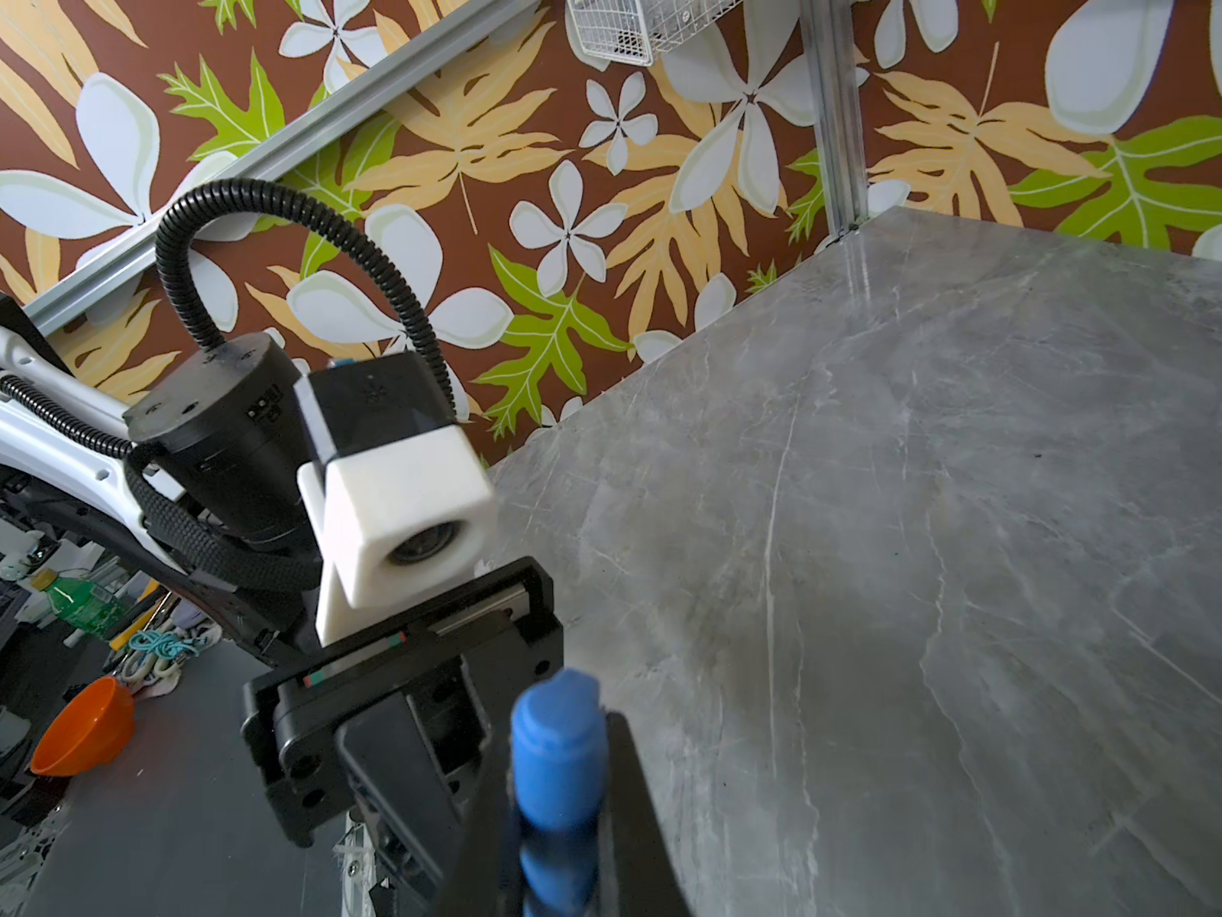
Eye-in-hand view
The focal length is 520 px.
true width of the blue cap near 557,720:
13 millimetres.
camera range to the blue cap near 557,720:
69 millimetres.
